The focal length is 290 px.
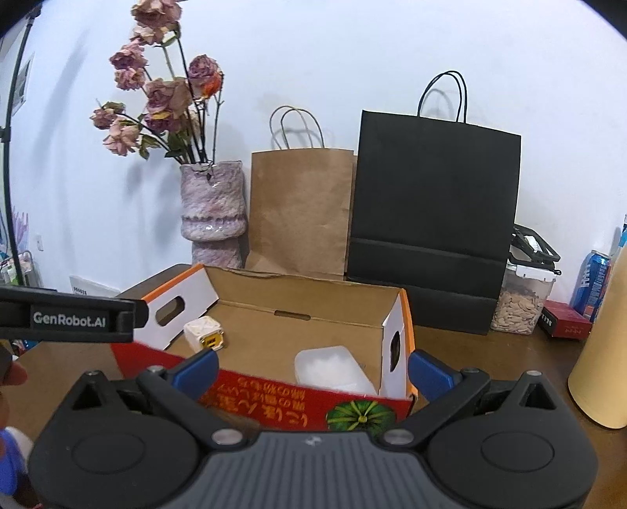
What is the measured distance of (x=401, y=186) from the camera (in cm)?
39.6

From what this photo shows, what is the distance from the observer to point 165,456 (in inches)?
1.76

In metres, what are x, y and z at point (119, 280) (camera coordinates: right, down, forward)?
(-0.658, -0.010, 0.823)

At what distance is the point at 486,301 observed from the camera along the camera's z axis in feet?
1.321

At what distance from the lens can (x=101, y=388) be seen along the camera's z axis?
2.52 inches

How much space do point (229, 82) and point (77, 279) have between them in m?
1.001

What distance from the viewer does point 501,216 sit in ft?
1.168

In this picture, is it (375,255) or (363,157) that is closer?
(363,157)

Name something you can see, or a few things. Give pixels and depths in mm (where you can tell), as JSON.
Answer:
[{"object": "blue can", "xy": [594, 282]}, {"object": "pale translucent container", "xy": [333, 370], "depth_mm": 277}, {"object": "red packet", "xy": [566, 323]}]

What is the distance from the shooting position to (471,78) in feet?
1.226

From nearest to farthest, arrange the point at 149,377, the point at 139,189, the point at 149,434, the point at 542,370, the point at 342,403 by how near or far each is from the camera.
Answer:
the point at 149,434 → the point at 149,377 → the point at 342,403 → the point at 542,370 → the point at 139,189

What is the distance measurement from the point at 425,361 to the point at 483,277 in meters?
0.353

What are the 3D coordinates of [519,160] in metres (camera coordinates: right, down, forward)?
(0.297, -0.178, 0.318)

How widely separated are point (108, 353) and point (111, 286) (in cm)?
68.8

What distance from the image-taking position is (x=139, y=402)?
0.244 ft

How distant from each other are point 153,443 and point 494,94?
2.015 ft

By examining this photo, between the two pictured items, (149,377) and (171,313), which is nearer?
(149,377)

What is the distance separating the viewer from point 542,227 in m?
0.431
